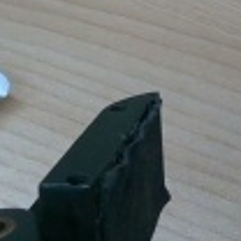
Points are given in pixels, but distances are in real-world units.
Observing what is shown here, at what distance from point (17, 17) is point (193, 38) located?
6.3 centimetres

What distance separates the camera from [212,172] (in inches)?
5.84

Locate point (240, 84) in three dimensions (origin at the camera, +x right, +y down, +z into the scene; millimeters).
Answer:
(39, -12, 165)

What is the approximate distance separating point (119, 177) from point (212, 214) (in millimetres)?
72

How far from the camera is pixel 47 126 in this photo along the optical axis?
0.543ft

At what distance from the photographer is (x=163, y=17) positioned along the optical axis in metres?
0.18

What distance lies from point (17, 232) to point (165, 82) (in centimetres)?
10.5

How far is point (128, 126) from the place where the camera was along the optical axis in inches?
3.48

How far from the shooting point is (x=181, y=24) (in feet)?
0.60

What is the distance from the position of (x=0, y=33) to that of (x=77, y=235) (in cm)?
13.0

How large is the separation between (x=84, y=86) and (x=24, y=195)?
0.04m

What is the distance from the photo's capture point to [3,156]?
0.16m

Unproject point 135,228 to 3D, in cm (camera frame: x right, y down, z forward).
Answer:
(0.3, 1.8, 8.6)

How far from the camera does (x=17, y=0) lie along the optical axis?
198 mm

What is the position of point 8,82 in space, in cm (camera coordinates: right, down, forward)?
(-3.2, -1.2, 16.7)

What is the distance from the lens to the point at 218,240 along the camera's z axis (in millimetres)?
137

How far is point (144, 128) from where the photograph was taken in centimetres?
9.0
